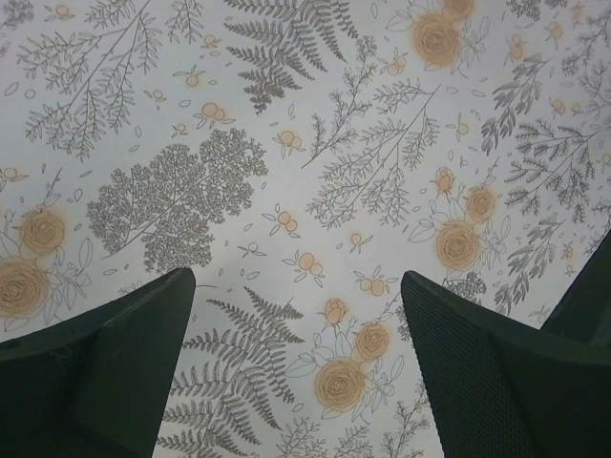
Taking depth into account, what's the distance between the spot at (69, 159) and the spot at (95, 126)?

29 mm

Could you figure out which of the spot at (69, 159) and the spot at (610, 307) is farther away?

the spot at (610, 307)

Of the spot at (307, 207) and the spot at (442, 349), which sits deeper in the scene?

the spot at (307, 207)

